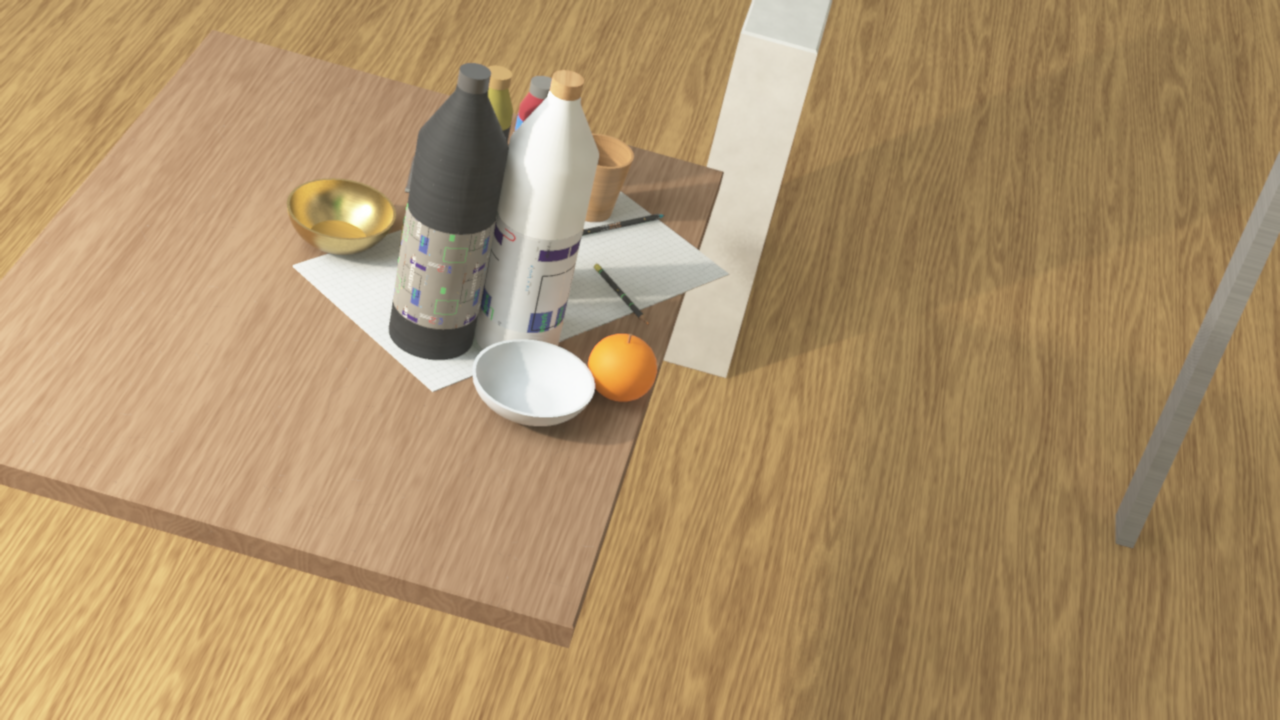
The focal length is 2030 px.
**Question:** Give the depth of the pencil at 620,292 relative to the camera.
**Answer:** ~2.20 m

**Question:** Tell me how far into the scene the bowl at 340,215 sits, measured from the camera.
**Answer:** ~2.21 m

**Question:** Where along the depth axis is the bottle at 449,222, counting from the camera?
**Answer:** ~1.95 m

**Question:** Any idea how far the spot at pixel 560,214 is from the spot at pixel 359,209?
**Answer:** ~0.33 m

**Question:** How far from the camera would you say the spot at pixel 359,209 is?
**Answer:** ~2.21 m

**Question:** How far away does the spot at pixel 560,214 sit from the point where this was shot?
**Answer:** ~1.97 m

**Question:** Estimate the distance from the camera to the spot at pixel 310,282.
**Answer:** ~2.12 m

